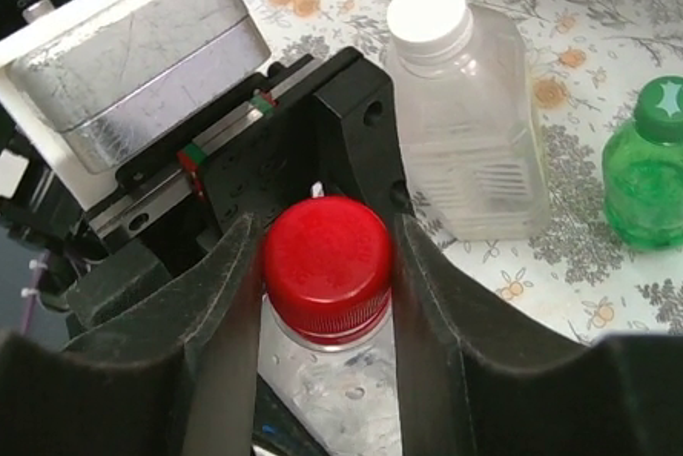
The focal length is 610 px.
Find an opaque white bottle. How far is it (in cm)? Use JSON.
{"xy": [456, 56], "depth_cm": 29.3}
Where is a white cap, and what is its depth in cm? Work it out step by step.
Location: (430, 20)
Edges: (390, 33), (467, 7)
Apparent span = √((467 − 390)² + (33 − 7)²) = 81 px
Actual span ≈ 3.8 cm
Distance from the camera = focal length × actual span / apparent span = 610 × 3.8 / 81 = 28.6 cm
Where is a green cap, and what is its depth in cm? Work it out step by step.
Location: (668, 114)
Edges: (669, 77), (669, 142)
Apparent span = 142 − 77 = 65 px
Actual span ≈ 3.2 cm
Distance from the camera = focal length × actual span / apparent span = 610 × 3.2 / 65 = 30.0 cm
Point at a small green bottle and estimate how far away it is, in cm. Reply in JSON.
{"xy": [662, 160], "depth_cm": 31.4}
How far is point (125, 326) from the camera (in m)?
0.080
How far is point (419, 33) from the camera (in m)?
0.285
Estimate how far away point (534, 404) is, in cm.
4.7
